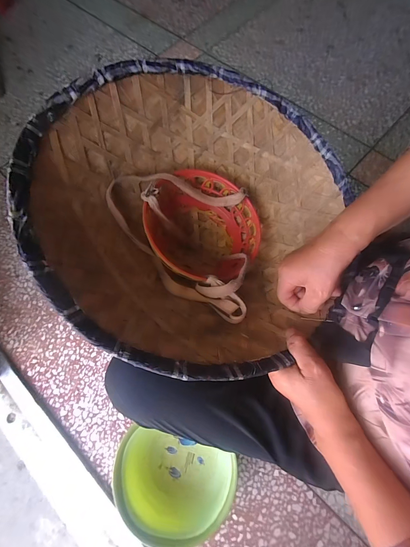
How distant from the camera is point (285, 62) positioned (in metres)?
1.08

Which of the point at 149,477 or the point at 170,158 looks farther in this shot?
the point at 149,477

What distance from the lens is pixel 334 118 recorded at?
0.98 meters

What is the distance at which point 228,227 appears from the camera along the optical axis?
1.531 ft

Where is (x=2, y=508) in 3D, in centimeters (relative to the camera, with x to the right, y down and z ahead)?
(-50.0, 58.7, 69.3)

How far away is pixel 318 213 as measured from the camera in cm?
40.5

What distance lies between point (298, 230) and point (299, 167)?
10.5 cm

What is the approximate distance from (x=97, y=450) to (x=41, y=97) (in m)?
1.32

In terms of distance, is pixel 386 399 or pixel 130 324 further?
pixel 130 324

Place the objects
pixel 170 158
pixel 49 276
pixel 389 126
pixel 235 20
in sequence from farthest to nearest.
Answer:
1. pixel 235 20
2. pixel 389 126
3. pixel 170 158
4. pixel 49 276

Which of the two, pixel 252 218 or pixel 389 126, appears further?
pixel 389 126

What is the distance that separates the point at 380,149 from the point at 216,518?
46.83 inches

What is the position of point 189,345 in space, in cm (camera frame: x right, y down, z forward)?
(-1.6, 8.2, 30.0)

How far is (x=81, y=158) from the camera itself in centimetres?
34.9

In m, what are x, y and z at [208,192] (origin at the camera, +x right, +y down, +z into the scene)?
(0.009, -0.135, 0.449)

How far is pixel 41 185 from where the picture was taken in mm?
304

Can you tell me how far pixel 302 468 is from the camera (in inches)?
12.68

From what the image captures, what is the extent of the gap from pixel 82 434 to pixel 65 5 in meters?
1.81

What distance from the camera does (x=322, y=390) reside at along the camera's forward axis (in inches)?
10.52

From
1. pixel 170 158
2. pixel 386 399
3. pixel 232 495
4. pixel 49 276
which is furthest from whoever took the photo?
pixel 232 495

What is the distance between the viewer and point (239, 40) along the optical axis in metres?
1.14

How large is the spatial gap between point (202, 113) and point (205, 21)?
1.19m

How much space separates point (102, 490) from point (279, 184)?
31.36 inches
